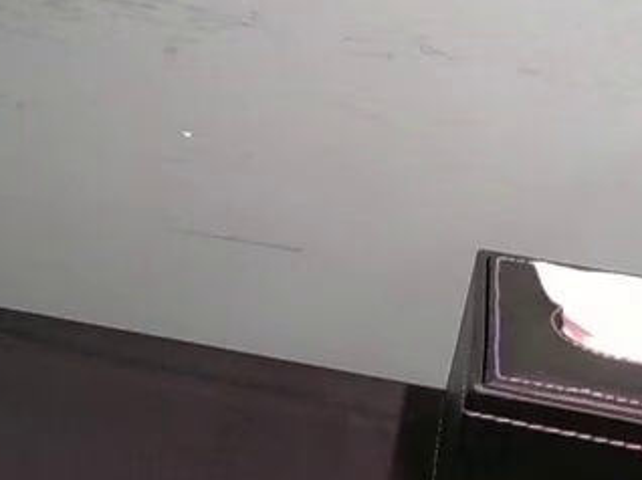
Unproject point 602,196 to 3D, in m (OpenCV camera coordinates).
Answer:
(0.220, -0.032, 0.648)

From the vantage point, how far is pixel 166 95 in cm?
68.1

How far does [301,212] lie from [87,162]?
0.199 m

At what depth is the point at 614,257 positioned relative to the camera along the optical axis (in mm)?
665

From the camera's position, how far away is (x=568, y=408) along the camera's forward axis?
0.265 m

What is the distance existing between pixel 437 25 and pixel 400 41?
29 mm

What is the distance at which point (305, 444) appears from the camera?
38.1 centimetres

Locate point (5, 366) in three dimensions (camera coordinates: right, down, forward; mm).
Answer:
(-169, 67, 410)

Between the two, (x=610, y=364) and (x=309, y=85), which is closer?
(x=610, y=364)

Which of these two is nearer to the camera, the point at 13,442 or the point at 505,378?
the point at 505,378

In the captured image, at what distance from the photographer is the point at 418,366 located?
2.410 ft

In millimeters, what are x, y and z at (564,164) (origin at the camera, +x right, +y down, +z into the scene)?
(188, -57, 644)

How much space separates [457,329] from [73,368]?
39.1cm

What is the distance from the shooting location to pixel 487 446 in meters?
0.276

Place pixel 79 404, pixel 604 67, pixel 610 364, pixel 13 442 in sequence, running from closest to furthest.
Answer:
pixel 610 364
pixel 13 442
pixel 79 404
pixel 604 67

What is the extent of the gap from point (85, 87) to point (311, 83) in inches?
7.76

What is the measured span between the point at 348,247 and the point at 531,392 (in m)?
0.437

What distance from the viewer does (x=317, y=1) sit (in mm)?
633

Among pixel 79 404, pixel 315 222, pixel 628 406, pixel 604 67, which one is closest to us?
pixel 628 406

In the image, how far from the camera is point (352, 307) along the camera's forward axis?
72.4 centimetres

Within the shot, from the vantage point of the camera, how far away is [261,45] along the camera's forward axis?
653mm

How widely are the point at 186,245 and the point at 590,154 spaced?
348 mm

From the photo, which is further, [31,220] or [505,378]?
[31,220]
